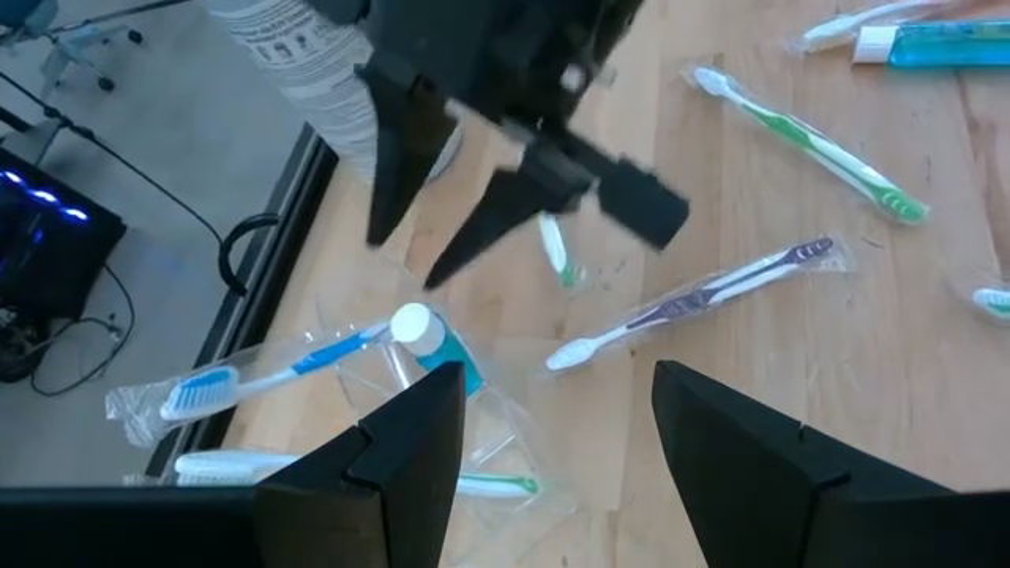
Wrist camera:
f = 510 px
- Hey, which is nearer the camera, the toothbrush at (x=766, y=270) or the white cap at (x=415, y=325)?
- the white cap
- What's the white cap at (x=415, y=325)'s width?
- ~2.9 centimetres
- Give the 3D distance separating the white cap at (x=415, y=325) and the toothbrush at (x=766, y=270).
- ~20.9 centimetres
